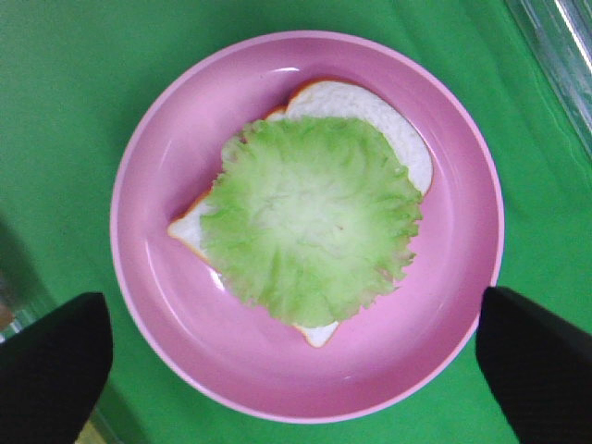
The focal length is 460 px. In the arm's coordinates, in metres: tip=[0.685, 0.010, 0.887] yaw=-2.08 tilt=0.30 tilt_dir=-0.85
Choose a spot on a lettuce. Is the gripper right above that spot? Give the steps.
Lettuce: at (310, 217)
Going straight down, the gripper lands at: (265, 242)
Error right in the image ≈ 0.024 m
Error up in the image ≈ 0.013 m
Image right, in the arm's axes = (cos(yaw), sin(yaw)) = (cos(-2.08), sin(-2.08)) = (-0.487, -0.873)
Image up, in the arm's axes = (-sin(yaw), cos(yaw)) = (0.873, -0.487)
Move = error right × image right + error up × image up = 0.024 × (-0.487, -0.873) + 0.013 × (0.873, -0.487) = (0.000, -0.027) m
Goal = tip + move = (0.685, 0.010) + (0.000, -0.027) = (0.685, -0.017) m
Length of the move = √(0.000² + (-0.027)²) = 0.027 m
Lined up (within 0.02 m)? 0.027 ≥ 0.02, so no
